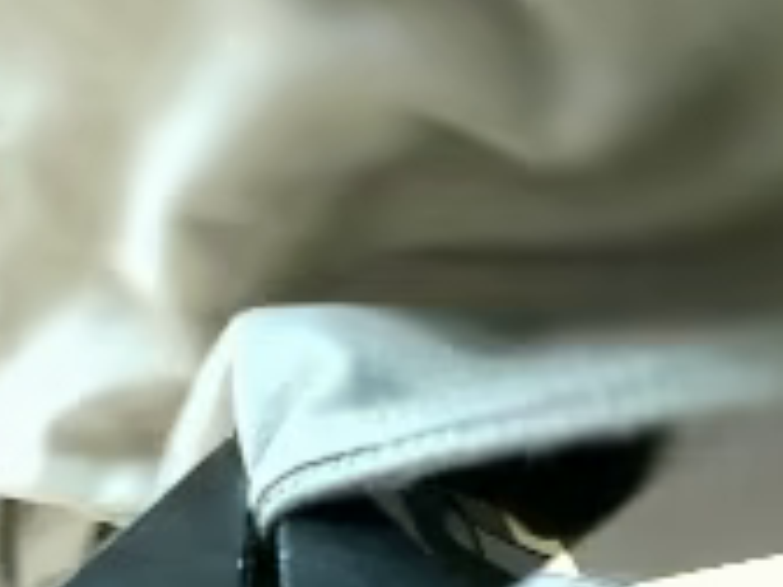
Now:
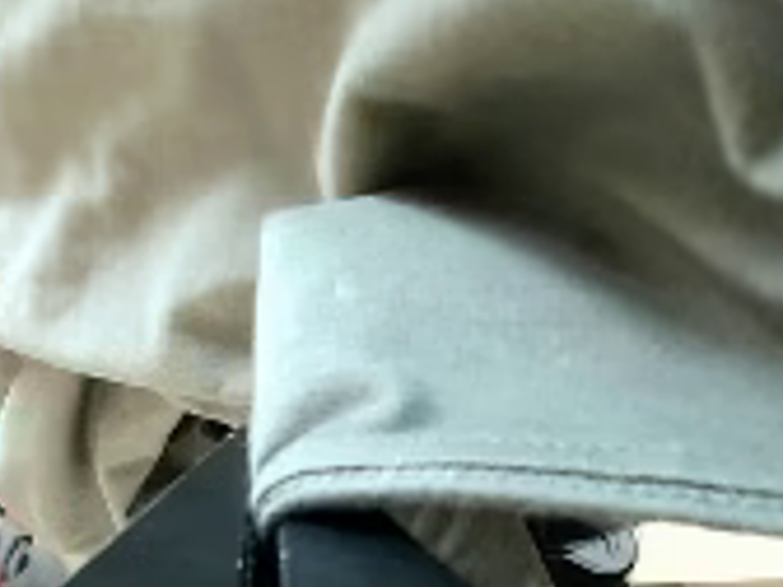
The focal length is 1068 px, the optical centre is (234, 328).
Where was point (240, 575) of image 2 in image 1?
on the gripper
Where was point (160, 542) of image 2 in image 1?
on the gripper
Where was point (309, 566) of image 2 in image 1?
on the gripper
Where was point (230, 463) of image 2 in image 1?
on the gripper
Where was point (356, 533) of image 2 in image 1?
on the gripper
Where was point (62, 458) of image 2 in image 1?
out of view
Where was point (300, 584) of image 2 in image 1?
on the gripper
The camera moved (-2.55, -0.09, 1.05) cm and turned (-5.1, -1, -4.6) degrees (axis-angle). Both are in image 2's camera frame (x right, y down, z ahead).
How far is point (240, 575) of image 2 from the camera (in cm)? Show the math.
Match in image 1: it moves with the camera, so can't triangulate
Depth by eye ≈ 11.7 cm
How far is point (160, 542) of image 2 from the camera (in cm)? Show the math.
Match in image 1: it moves with the camera, so can't triangulate
Depth by eye ≈ 12.2 cm
